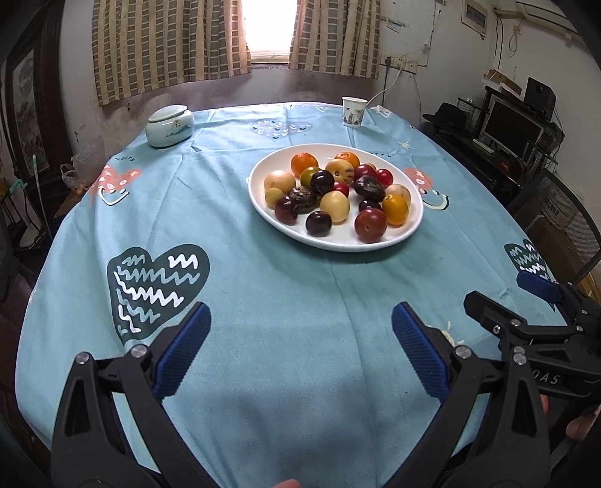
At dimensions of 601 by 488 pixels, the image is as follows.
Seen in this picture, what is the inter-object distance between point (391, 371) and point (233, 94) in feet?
4.217

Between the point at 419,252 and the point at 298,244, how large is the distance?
0.160 metres

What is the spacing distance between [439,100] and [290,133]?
1275 millimetres

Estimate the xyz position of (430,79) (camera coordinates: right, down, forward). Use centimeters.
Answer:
(81.5, -99.7, 101.6)

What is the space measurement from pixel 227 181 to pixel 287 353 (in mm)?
286

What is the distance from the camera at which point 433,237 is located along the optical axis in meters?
0.298

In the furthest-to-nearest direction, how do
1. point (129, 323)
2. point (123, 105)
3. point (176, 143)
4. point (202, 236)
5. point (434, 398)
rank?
point (123, 105), point (176, 143), point (202, 236), point (129, 323), point (434, 398)

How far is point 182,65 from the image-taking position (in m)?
0.746

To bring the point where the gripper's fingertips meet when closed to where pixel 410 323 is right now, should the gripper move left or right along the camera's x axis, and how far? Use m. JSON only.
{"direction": "right", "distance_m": 0.050}

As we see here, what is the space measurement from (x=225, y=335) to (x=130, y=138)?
1397mm

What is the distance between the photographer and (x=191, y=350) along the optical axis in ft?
0.287

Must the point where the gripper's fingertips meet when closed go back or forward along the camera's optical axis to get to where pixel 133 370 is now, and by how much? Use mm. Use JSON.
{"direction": "back", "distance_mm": 77}

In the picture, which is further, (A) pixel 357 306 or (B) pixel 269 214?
(B) pixel 269 214

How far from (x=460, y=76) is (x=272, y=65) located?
1.207m

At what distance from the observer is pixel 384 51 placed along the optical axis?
0.905m

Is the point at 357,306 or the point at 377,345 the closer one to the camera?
the point at 377,345

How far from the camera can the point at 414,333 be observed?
87 mm

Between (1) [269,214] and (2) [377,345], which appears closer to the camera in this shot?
(2) [377,345]

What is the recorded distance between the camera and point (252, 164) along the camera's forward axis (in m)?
0.403

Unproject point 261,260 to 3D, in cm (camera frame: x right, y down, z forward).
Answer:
(-4.3, 2.5, 25.7)

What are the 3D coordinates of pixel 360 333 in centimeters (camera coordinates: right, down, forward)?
(5.7, 9.0, 19.9)

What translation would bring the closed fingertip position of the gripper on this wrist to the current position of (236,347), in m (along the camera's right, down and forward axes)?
(-0.057, 0.063, 0.054)

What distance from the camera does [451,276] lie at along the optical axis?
0.249m

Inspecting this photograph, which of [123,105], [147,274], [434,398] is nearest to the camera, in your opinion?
[434,398]

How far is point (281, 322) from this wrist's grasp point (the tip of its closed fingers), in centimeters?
8.9

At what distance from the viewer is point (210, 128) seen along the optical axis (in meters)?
0.545

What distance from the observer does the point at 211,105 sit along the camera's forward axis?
102.1 cm
